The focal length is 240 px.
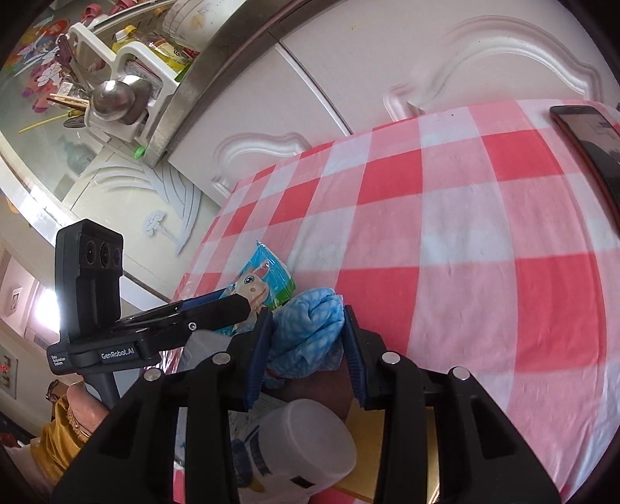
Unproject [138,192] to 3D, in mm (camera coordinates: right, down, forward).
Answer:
(-428, -152, 478)

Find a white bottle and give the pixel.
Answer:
(295, 449)

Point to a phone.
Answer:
(589, 144)

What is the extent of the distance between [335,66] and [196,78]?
0.178 m

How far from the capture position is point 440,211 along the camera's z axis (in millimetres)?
131

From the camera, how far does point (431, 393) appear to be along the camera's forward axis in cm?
6.3

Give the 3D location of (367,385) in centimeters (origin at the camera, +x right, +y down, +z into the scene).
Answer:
(2.0, 4.3, 6.7)

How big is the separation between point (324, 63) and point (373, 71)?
52 mm

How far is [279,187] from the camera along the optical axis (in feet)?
0.972

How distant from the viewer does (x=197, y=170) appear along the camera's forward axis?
0.455 meters

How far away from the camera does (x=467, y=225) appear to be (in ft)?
0.373

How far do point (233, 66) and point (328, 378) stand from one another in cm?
32.3

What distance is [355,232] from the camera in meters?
0.170

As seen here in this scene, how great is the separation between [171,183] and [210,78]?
0.394 metres

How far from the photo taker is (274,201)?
282 millimetres

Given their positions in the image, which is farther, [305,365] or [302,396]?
[302,396]

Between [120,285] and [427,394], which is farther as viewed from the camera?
[120,285]

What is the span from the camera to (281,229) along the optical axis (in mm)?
236

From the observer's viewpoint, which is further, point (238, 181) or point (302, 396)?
point (238, 181)
